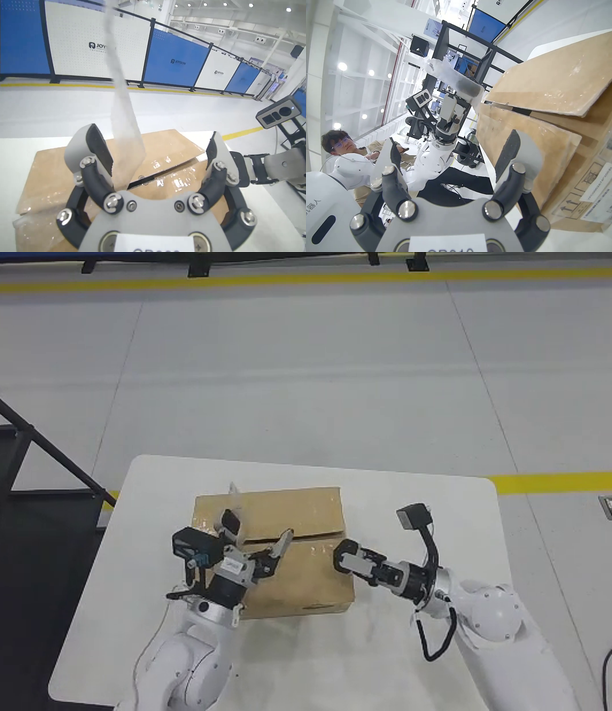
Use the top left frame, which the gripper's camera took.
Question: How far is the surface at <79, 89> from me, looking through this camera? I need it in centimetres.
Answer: About 176.6 cm from the camera.

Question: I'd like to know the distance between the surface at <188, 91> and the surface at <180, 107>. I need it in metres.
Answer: ~1.062 m

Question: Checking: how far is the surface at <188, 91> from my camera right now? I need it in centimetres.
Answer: 300.2 cm.

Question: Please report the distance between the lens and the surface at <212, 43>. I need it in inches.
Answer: That's 94.0 in.

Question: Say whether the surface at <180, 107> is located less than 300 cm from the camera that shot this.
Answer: yep

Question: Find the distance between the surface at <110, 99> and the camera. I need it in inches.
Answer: That's 70.1 in.

